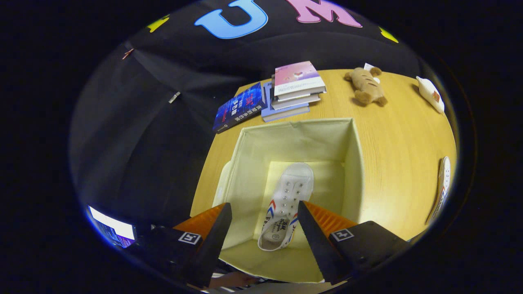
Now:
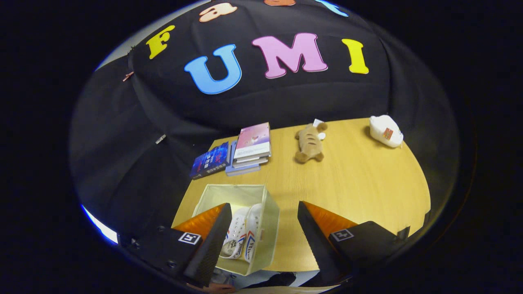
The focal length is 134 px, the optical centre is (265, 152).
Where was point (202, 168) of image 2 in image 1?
[228, 116]
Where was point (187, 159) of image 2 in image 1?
[207, 113]
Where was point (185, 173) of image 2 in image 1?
[206, 129]
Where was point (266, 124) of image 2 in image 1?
[308, 62]
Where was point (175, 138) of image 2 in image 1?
[191, 93]
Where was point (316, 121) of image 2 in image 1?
[367, 65]
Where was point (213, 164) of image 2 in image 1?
[244, 108]
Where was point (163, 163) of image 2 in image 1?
[180, 123]
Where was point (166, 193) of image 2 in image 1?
[186, 157]
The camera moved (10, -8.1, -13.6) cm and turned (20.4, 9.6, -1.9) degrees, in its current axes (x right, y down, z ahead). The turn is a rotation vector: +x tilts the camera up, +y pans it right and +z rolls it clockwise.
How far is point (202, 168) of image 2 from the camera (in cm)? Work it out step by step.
In image 1: (228, 116)
Lens distortion: too large to triangulate
Depth by eye: about 63.8 cm
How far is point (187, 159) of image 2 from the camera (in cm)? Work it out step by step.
In image 1: (207, 113)
Lens distortion: too large to triangulate
Depth by eye: about 102.2 cm
